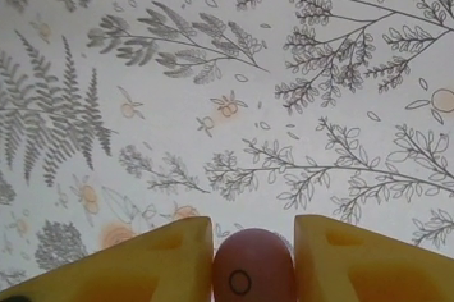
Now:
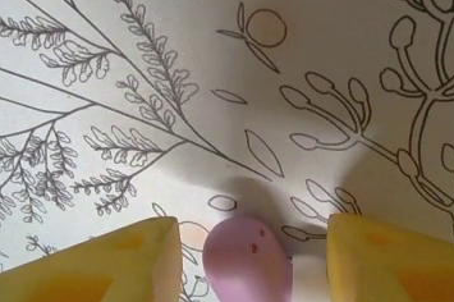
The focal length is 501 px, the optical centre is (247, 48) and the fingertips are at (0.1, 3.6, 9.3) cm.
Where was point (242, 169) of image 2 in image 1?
out of view
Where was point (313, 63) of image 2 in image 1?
out of view
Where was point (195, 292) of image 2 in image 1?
[437, 148]
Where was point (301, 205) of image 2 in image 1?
out of view
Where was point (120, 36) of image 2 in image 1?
out of view
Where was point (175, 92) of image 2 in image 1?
out of view
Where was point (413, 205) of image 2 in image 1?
out of view
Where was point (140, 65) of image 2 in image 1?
out of view
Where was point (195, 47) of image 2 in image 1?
out of view
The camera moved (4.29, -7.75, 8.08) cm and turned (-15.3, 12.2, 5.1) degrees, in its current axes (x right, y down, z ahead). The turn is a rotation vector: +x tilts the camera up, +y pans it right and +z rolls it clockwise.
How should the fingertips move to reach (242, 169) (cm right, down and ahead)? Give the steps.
Same point in image 1: out of view, so can't triangulate
Depth ≈ 9.7 cm
Right of the camera = (x - centre x) * depth / focal length = (242 - 247) * 9.7 / 501 = -0.1 cm
Down from the camera = (y - centre y) * depth / focal length = (169 - 48) * 9.7 / 501 = 2.3 cm
Offset = (right, down, depth) - fingertips = (-0.1, 2.3, 9.7) - (0.1, 3.6, 9.3) = (-0.2, -1.3, 0.4) cm
Between the fingers? maybe
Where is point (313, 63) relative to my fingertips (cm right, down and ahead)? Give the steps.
Same point in image 1: out of view, so can't triangulate
Depth ≈ 8.2 cm
Right of the camera = (x - centre x) * depth / focal length = (313 - 247) * 8.2 / 501 = 1.1 cm
Down from the camera = (y - centre y) * depth / focal length = (63 - 48) * 8.2 / 501 = 0.2 cm
Offset = (right, down, depth) - fingertips = (1.1, 0.2, 8.2) - (0.1, 3.6, 9.3) = (1.0, -3.4, -1.1) cm
Between the fingers? no
